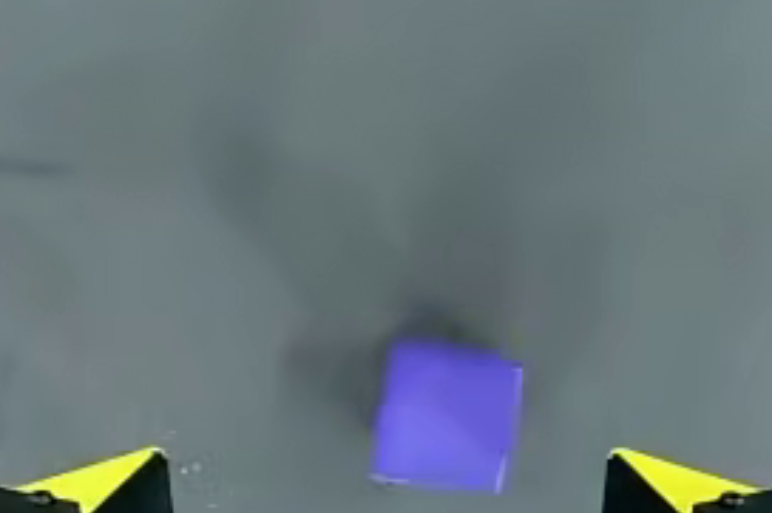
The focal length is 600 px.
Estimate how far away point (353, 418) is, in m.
0.16
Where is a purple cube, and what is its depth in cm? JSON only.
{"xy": [452, 418], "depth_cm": 12.7}
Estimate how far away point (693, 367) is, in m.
0.16
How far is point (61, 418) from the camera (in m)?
0.15
